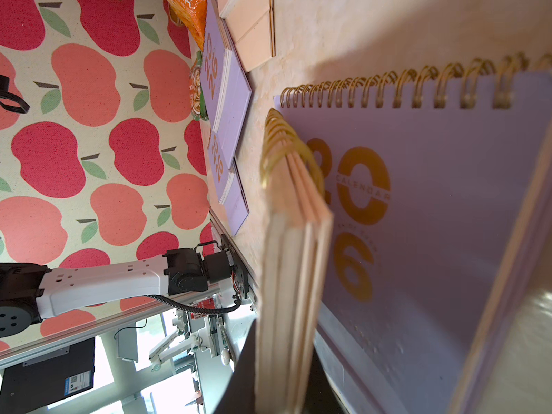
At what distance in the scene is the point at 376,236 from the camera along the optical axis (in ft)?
0.366

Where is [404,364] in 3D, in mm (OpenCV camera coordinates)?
(61, 69, 111)

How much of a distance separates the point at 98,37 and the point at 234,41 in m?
0.549

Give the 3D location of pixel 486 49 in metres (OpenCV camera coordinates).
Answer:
(0.078, -0.054, 0.084)

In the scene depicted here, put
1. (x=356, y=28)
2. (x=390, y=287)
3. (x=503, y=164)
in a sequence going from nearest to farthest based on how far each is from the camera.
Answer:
(x=503, y=164) < (x=390, y=287) < (x=356, y=28)

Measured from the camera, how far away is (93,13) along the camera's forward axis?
1.911ft

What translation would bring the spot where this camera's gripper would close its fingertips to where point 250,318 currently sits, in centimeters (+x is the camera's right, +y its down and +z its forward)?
(-5.5, 17.9, 41.6)

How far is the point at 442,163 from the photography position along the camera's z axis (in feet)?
0.256

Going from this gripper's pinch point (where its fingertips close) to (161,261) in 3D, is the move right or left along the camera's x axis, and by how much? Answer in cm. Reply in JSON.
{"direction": "left", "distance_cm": 24.2}

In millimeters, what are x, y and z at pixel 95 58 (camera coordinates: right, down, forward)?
(-483, -370, 605)

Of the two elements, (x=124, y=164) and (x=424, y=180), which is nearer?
(x=424, y=180)

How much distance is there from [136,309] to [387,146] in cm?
97.1

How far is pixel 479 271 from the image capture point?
0.075 m

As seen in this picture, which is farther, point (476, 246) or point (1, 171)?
point (1, 171)

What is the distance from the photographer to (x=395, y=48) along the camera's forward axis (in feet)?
0.377

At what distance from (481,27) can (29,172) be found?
0.890 meters

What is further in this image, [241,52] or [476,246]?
[241,52]

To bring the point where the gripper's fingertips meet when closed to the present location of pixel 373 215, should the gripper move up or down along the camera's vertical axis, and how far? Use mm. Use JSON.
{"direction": "up", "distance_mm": 44}

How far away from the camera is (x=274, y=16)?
0.212 meters

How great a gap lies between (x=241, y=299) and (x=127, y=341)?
28.49 inches

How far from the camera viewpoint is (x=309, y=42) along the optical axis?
6.82 inches

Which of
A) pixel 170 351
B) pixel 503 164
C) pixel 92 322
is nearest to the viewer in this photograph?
pixel 503 164

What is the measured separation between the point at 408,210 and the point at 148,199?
0.807 metres

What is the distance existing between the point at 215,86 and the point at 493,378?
421 mm

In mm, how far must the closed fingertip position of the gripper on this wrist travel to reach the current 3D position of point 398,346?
62

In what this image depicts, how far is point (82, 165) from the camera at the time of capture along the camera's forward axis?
0.649 meters

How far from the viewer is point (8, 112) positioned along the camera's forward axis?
1.825 feet
